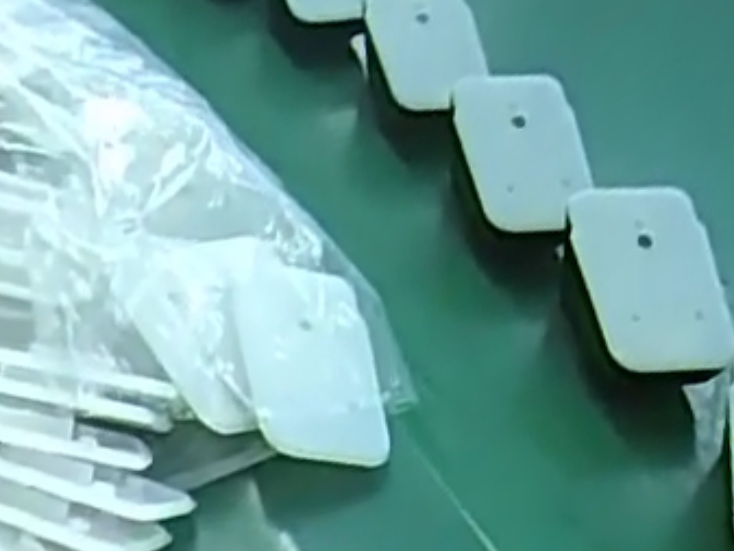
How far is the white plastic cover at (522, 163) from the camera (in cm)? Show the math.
Endpoints: (521, 74), (521, 233)
Physical span ≈ 5.6 cm
Span in the image = 233 - 74 = 159 px
Focal length ≈ 1290 px
Distance from the camera = focal length * physical span / span in the image = 1290 * 5.6 / 159 = 45.4 cm
